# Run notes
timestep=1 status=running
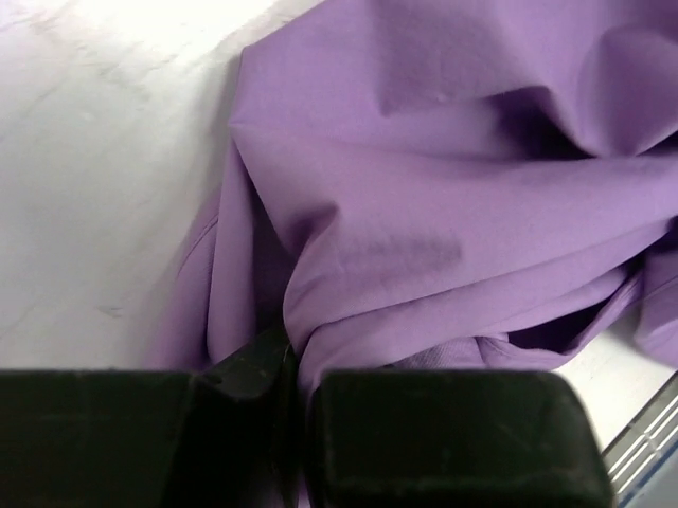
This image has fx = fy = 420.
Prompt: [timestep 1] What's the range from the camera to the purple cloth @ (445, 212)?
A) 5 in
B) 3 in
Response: A

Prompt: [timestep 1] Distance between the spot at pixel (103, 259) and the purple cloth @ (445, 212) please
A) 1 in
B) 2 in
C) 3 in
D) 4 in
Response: D

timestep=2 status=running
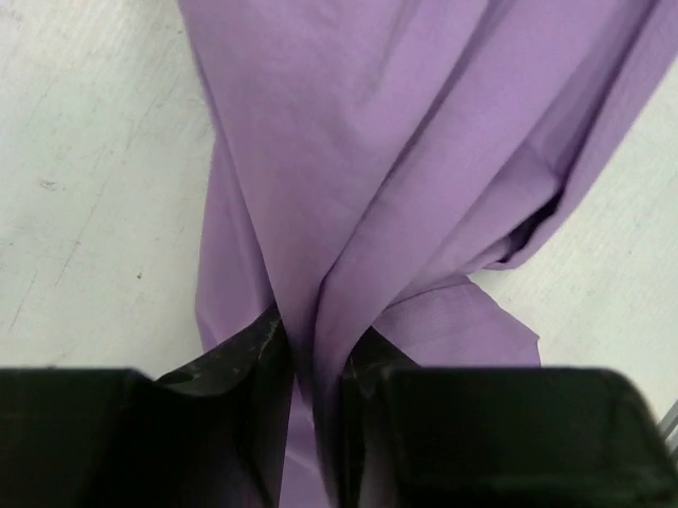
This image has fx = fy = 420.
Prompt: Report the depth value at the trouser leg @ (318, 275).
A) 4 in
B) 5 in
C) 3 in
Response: B

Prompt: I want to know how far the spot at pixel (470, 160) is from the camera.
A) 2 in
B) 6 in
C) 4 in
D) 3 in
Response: B

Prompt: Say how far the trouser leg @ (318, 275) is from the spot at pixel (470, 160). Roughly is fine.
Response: 3 in

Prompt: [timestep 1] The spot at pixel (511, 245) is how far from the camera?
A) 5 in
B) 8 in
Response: A

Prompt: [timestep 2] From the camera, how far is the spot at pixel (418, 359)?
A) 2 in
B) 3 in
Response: B

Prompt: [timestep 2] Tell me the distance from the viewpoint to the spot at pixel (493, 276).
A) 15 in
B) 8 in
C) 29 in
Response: B

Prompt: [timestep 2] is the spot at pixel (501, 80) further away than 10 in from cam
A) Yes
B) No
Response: B

